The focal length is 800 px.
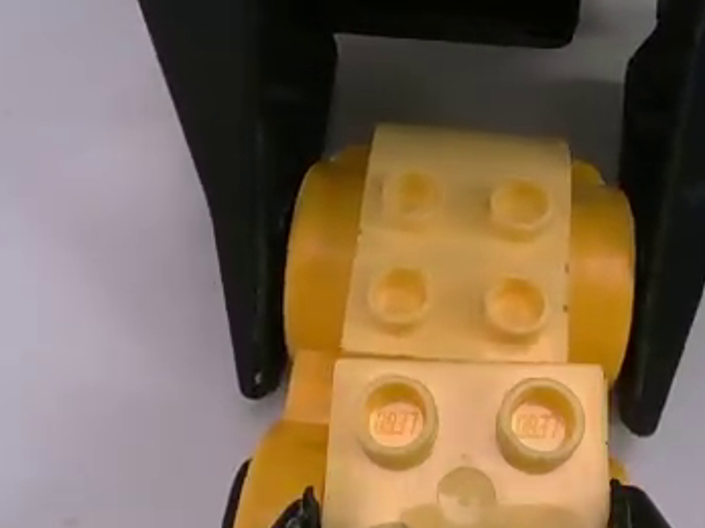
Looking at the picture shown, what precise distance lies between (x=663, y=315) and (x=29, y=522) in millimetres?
113

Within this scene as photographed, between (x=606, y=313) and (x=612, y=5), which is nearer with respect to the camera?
(x=606, y=313)

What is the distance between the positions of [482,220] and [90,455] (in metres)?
0.084

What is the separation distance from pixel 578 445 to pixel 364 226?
1.78 inches

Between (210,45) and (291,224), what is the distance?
0.111 feet

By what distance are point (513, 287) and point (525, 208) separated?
0.53 inches

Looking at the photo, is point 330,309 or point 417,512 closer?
point 417,512

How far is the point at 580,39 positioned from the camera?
182mm

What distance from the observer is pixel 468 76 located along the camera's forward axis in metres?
0.179

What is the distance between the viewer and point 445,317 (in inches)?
4.37

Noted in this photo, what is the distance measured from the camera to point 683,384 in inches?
5.70

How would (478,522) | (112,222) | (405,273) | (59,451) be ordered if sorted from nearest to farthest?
(478,522) < (405,273) < (59,451) < (112,222)

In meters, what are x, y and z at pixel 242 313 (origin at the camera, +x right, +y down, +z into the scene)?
(-0.018, 0.008, 0.137)

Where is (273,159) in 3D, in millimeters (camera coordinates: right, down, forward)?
(-12, -17, 129)

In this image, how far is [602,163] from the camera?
0.549 feet

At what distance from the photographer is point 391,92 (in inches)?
7.03

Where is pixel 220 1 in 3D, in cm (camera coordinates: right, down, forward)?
(-1.9, -3.8, 11.5)

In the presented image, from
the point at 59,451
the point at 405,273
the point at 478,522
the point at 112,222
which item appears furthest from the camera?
the point at 112,222

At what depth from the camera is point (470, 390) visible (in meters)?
0.097

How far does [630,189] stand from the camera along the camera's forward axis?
14.5 cm

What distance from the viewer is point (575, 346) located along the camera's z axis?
4.83 inches

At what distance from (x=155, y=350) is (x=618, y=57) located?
0.121 meters

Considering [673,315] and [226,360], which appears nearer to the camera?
[673,315]
